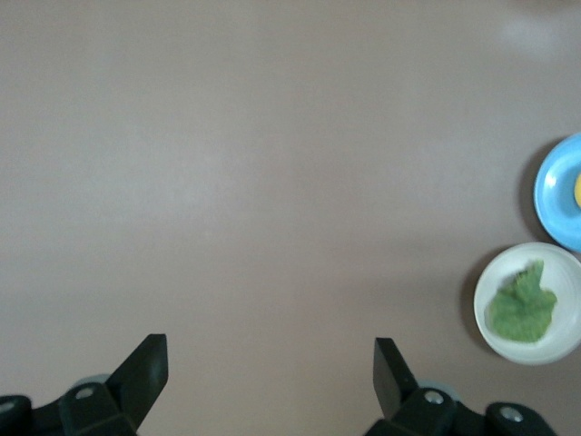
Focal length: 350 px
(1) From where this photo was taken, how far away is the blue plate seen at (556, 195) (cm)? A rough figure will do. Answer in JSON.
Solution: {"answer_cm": 57}
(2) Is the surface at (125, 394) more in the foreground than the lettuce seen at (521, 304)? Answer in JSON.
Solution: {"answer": true}
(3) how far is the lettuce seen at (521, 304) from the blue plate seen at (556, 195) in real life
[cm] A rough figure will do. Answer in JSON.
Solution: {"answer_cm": 19}
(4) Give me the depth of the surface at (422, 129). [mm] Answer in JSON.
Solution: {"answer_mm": 587}
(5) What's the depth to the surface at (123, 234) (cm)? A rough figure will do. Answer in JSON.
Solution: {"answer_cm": 59}
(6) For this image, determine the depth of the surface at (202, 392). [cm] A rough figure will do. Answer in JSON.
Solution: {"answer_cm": 60}
